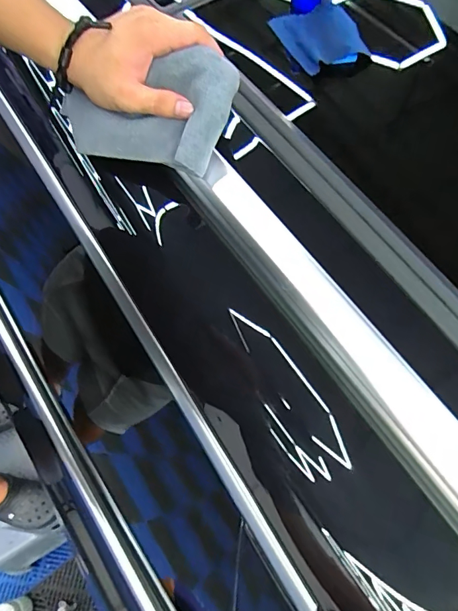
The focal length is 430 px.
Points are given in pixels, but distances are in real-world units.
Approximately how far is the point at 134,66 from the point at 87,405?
1.835 feet

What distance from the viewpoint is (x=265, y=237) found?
362mm

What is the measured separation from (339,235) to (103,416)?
510 millimetres

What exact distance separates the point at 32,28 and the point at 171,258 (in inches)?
9.19

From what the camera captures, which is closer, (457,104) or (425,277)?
(425,277)

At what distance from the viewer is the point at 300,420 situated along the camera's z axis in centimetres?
40.0

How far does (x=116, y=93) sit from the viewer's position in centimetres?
36.8

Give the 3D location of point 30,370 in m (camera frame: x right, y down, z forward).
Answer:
(-0.350, 0.114, 0.753)

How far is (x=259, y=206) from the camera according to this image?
0.369 m

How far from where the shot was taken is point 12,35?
372 millimetres

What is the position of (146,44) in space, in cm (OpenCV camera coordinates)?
(-6.9, -21.7, 35.6)

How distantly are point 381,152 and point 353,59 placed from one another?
1433mm

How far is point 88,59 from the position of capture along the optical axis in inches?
14.65

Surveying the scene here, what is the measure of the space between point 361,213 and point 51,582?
176.4 centimetres

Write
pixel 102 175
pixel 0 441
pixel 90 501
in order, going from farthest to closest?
pixel 0 441, pixel 90 501, pixel 102 175

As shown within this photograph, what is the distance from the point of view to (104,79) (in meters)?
0.365

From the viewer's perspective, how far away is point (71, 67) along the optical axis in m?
0.381

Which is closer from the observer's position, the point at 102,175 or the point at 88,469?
the point at 102,175

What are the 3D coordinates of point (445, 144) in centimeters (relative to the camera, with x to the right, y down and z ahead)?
(83.0, -61.6, 164.0)

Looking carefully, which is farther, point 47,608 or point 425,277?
point 47,608

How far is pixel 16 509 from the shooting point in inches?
43.54

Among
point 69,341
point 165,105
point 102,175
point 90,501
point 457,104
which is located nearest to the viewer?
point 165,105

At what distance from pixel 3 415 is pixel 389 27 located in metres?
1.593
